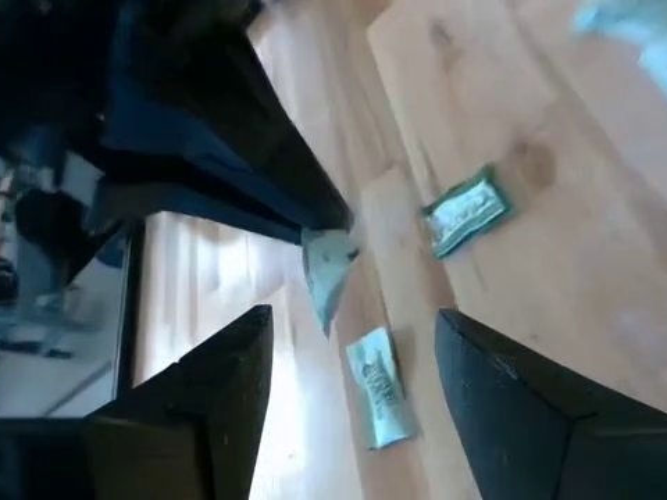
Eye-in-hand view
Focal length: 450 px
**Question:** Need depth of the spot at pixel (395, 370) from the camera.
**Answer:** approx. 24.5 centimeters

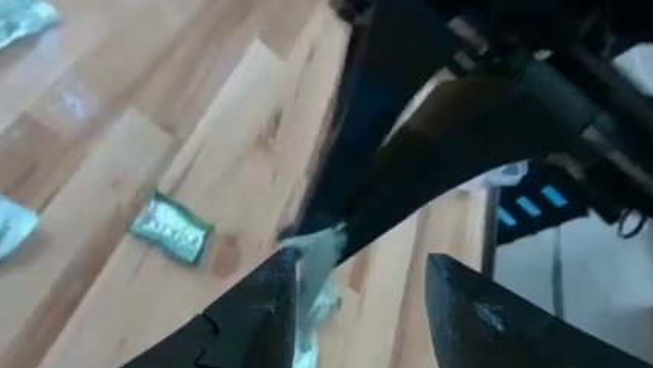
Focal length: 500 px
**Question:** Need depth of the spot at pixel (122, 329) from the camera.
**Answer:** approx. 27.4 centimeters

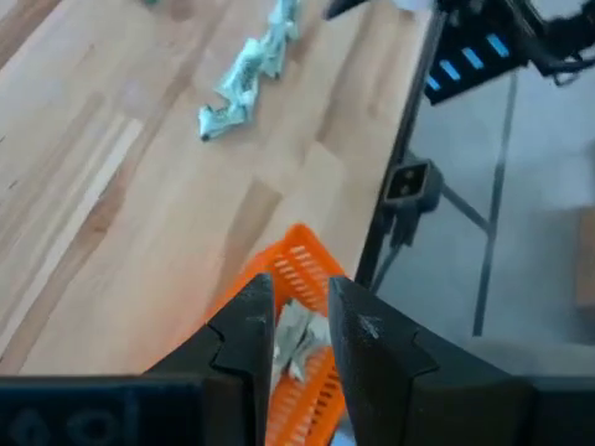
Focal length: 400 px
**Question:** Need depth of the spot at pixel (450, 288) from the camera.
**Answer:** approx. 183.6 centimeters

